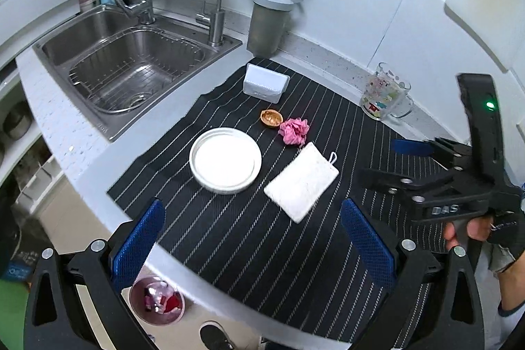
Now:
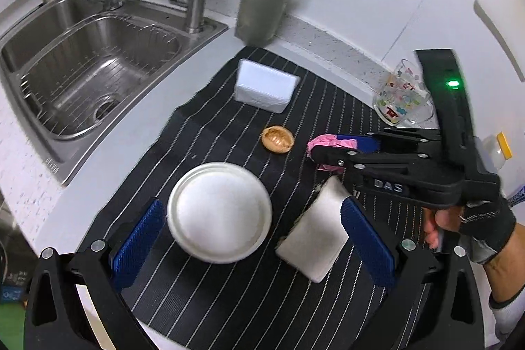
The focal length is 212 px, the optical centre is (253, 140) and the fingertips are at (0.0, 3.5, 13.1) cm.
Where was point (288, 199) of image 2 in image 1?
[277, 157]
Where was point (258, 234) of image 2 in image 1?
[251, 175]
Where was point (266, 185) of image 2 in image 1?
[259, 146]
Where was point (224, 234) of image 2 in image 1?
[226, 174]
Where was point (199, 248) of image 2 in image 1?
[208, 181]
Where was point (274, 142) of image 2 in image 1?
[269, 120]
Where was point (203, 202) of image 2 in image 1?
[214, 153]
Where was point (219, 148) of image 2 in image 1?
[229, 120]
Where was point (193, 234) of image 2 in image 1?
[205, 172]
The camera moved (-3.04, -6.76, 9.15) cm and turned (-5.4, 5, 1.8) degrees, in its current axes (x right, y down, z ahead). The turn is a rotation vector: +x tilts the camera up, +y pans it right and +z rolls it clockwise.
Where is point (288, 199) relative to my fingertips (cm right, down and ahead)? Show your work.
In image 1: (277, 157)
Lens distortion: small
Corrected for the turn = (277, 157) rotated by (5.4, -5, -1.8) degrees = (259, 136)
Parallax in y = 136 − 199 = -63 px
Pixels from centre = 136 − 140 = -4 px
Depth = (focal length × move down − pixels from centre × move ahead) / parallax = (212 × (-6.76) − (-4) × 9.15) / (-63) = (-1433.12 − (-36.6)) / (-63) = -1396.52 / (-63) = 22.2 cm
Right of the camera ≈ 3.8 cm
Down from the camera ≈ 6.3 cm
From the fingertips = (right, down, depth) − fingertips = (3.8, 6.3, 22.2) − (0.0, 3.5, 13.1) = (3.8, 2.8, 9.1) cm
Between the fingers? no
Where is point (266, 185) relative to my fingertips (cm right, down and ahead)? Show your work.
In image 1: (259, 146)
Lens distortion: small
Corrected for the turn = (259, 146) rotated by (5.4, -5, -1.8) degrees = (240, 126)
Parallax in y = 126 − 185 = -59 px
Pixels from centre = 126 − 140 = -14 px
Depth = (focal length × move down − pixels from centre × move ahead) / parallax = (212 × (-6.76) − (-14) × 9.15) / (-59) = (-1433.12 − (-128.1)) / (-59) = -1305.02 / (-59) = 22.1 cm
Right of the camera = (x − centre x) × depth / focal length = (266 − 253) × 22.1 / 212 = 1.4 cm
Down from the camera = (y − centre y) × depth / focal length = (185 − 140) × 22.1 / 212 = 4.7 cm
From the fingertips = (right, down, depth) − fingertips = (1.4, 4.7, 22.1) − (0.0, 3.5, 13.1) = (1.4, 1.2, 9.0) cm
Between the fingers? no
